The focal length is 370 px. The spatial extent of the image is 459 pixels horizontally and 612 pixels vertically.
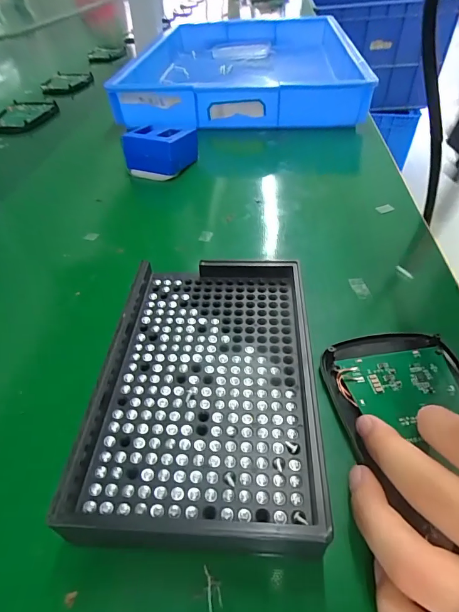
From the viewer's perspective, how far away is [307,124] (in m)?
0.409

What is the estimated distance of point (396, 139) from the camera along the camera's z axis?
1.579 metres

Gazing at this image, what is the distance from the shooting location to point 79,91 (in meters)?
0.561

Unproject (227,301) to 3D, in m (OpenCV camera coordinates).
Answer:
(-0.001, -0.003, 0.200)

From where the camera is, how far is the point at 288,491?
131mm

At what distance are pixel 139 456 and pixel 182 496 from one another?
0.075 ft

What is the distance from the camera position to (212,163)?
45.8 centimetres

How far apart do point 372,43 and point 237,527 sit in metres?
1.734

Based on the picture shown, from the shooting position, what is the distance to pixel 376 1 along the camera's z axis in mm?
1325

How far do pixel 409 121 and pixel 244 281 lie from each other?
1.709m

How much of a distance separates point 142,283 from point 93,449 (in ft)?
0.319

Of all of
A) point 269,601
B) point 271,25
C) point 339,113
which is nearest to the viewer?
point 269,601

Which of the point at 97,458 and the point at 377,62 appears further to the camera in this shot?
the point at 377,62

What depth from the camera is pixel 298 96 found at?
38.2 centimetres

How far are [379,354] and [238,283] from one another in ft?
0.270

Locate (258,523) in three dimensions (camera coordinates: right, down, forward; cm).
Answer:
(1.0, 7.2, 12.3)

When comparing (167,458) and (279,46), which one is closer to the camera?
(167,458)

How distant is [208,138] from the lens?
0.428 m

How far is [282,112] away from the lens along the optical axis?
0.397 meters

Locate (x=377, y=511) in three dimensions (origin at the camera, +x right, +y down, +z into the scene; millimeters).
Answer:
(48, 67, 120)

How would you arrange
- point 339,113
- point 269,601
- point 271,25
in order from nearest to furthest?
point 269,601, point 339,113, point 271,25

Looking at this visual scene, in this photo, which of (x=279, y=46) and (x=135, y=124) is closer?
(x=135, y=124)

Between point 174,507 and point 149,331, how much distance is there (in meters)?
0.085
